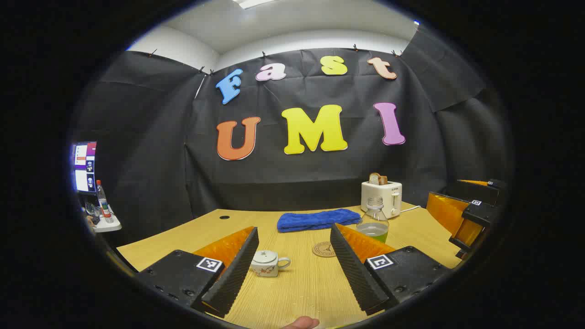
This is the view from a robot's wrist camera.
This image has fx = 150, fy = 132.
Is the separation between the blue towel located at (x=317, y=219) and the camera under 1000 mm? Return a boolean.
true

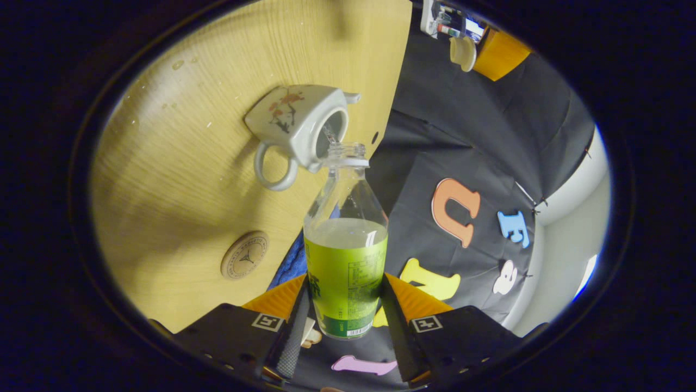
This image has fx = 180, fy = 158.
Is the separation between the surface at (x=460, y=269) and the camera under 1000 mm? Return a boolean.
true

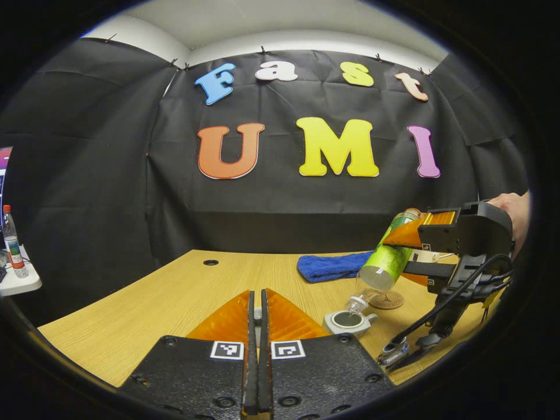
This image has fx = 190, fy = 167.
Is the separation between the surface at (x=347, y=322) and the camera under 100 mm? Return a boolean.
false

